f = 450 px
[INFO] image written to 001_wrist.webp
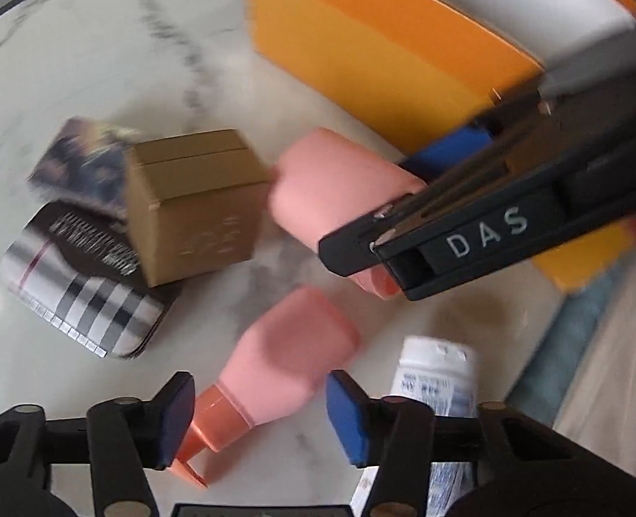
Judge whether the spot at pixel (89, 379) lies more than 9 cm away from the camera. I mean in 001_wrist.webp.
Yes
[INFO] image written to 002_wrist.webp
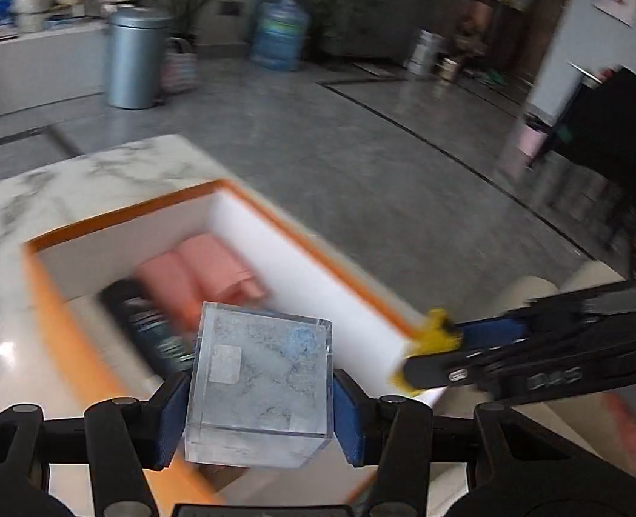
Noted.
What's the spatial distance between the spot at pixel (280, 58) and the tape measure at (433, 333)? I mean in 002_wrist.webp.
Approximately 228.3 cm
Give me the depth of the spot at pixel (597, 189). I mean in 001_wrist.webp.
Approximately 8.8 cm
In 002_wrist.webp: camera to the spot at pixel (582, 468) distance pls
Approximately 6.7 cm
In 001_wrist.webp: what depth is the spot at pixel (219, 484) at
Approximately 20.1 cm
